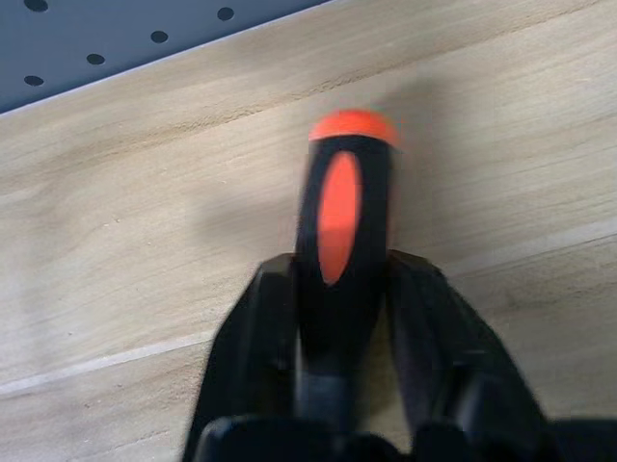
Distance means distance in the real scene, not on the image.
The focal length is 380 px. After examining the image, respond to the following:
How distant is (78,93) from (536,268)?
17.1 cm

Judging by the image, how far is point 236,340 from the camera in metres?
0.07

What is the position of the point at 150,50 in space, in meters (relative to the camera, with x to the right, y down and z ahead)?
(-0.058, -0.067, 0.138)

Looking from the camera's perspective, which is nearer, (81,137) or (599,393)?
(599,393)

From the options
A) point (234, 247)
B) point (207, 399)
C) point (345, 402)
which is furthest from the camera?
point (234, 247)

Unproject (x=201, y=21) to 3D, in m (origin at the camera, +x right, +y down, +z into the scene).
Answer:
(-0.037, -0.074, 0.131)

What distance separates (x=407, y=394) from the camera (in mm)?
80

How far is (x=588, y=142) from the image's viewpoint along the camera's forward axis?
0.11 meters

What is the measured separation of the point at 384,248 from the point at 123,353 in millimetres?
91

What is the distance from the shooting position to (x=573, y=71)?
115 millimetres

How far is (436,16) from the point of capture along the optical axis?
0.13 metres

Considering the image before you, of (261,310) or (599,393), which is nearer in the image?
(261,310)

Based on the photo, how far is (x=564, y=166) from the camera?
0.356 ft

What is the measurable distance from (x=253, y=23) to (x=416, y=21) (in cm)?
5.8

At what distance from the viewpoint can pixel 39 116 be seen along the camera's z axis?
0.15 meters

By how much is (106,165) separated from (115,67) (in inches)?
1.50

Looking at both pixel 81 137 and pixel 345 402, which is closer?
pixel 345 402

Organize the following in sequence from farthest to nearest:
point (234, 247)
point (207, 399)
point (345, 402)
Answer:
point (234, 247) → point (345, 402) → point (207, 399)

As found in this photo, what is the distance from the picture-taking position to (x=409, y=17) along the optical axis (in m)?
0.13

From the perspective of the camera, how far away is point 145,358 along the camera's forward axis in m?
0.12

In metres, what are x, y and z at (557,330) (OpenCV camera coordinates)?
(0.067, 0.026, 0.101)

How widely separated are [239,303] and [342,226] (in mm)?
30

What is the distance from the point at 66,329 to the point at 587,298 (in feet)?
0.53
